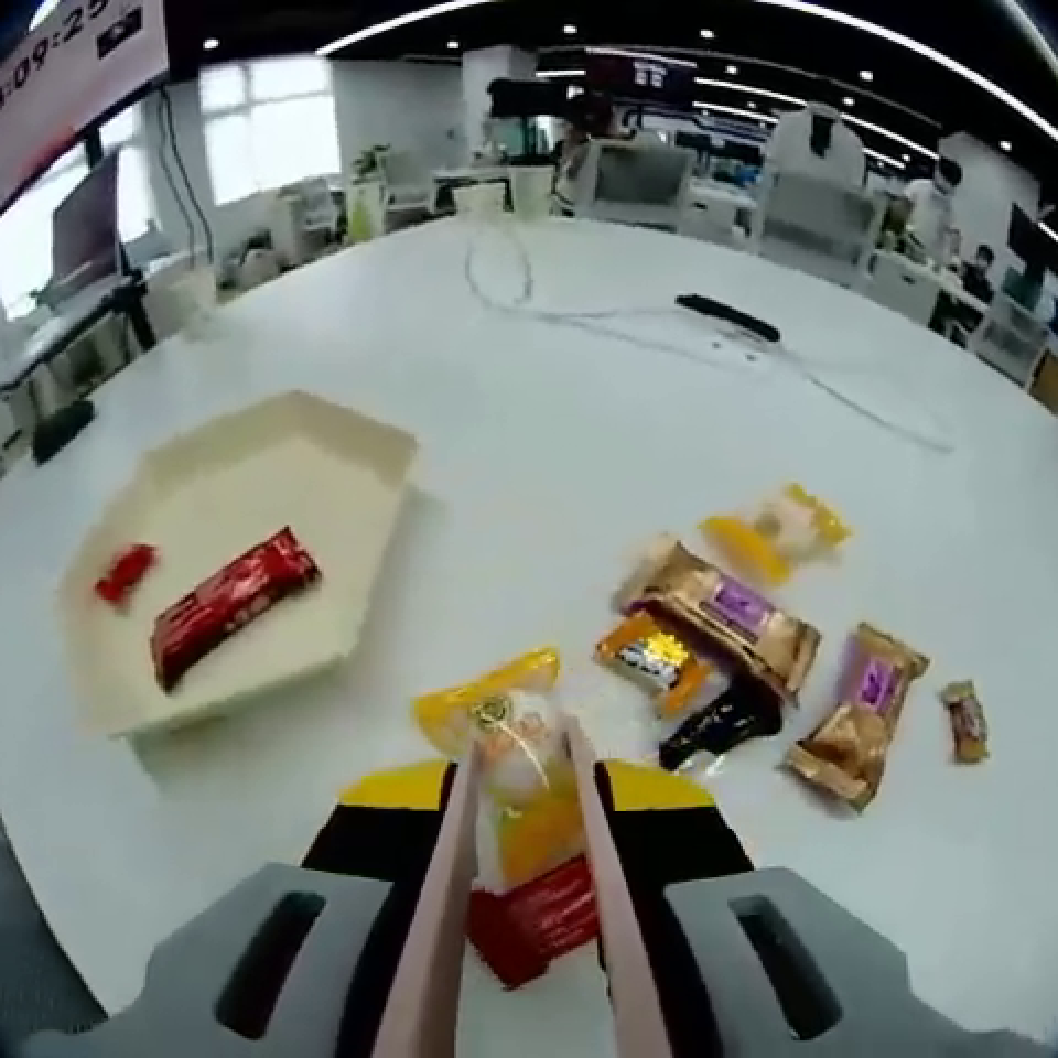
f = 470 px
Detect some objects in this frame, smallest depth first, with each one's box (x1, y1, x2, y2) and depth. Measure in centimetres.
- red snack packet: [467, 855, 600, 990]; 10.1 cm
- yellow wrapped snack: [414, 648, 584, 888]; 12.0 cm
- brown candy bar: [785, 624, 928, 811]; 12.8 cm
- black wrapped candy: [659, 679, 782, 771]; 15.0 cm
- brown candy bar: [615, 536, 820, 701]; 16.0 cm
- red snack packet: [152, 527, 320, 690]; 18.3 cm
- yellow wrapped snack: [703, 483, 851, 586]; 20.1 cm
- beige octagonal tray: [57, 390, 417, 736]; 23.9 cm
- office chair: [754, 170, 886, 289]; 109.2 cm
- office chair: [573, 141, 697, 231]; 139.0 cm
- office chair: [381, 150, 432, 216]; 269.2 cm

